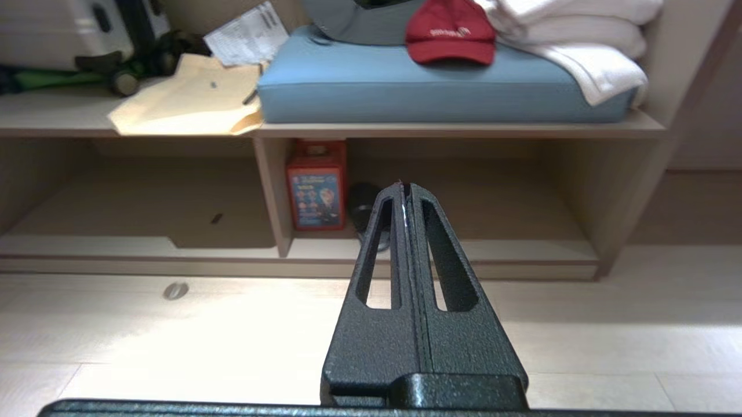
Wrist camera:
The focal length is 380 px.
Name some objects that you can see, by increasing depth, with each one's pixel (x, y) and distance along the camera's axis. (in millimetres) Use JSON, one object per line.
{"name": "white towel", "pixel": [602, 73], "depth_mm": 685}
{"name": "blue cushion", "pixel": [308, 81], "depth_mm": 707}
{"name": "white towel", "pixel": [622, 35], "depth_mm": 758}
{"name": "red cap", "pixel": [440, 29], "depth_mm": 766}
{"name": "gray suitcase", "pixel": [97, 36], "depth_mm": 780}
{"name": "wooden shelf", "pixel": [78, 111], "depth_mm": 803}
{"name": "gray cap", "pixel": [346, 21], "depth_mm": 839}
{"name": "brown paper envelope", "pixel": [203, 97], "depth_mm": 844}
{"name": "red box", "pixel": [316, 171], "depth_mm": 923}
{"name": "white printed paper", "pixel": [255, 36], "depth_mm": 1058}
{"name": "wooden shelf", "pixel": [508, 219], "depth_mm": 1058}
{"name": "wooden shelf", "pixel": [141, 208], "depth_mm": 1114}

